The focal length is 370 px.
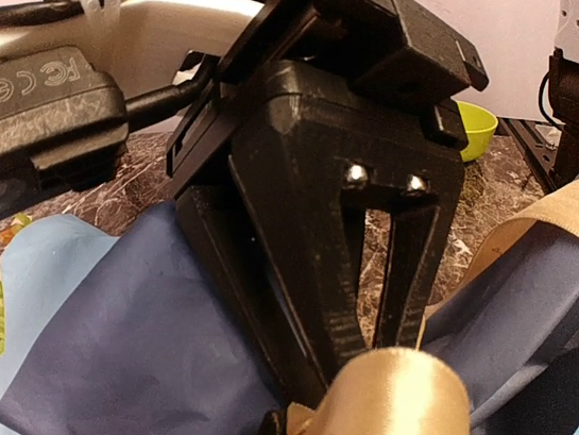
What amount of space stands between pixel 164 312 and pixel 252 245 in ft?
0.136

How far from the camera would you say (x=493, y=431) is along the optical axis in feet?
0.406

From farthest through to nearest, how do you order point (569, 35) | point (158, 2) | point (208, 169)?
1. point (569, 35)
2. point (208, 169)
3. point (158, 2)

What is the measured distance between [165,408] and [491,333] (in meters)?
0.107

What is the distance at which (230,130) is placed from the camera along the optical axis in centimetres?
8.2

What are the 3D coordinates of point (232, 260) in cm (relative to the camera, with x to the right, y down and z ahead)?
(-1.6, 1.2, 9.8)

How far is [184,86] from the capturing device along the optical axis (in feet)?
0.287

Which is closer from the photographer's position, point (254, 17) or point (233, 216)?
point (254, 17)

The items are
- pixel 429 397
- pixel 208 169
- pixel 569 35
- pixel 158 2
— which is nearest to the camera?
pixel 429 397

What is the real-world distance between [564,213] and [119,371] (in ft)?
0.505

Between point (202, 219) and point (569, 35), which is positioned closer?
point (202, 219)

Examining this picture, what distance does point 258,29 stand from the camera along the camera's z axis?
0.075 m

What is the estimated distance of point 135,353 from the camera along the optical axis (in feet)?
0.353

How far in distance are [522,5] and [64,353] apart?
2.058ft

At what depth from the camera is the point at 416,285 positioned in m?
0.092

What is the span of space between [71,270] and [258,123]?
0.454ft

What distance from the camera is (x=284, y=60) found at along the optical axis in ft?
0.246

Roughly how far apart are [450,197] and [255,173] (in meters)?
0.057

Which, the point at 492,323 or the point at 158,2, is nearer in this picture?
the point at 158,2

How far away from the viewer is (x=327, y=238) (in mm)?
75

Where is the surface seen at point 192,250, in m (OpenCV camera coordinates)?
(-0.033, 0.011, 0.122)

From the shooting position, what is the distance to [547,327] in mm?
84

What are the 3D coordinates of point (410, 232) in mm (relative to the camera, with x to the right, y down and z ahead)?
(34, 4, 99)
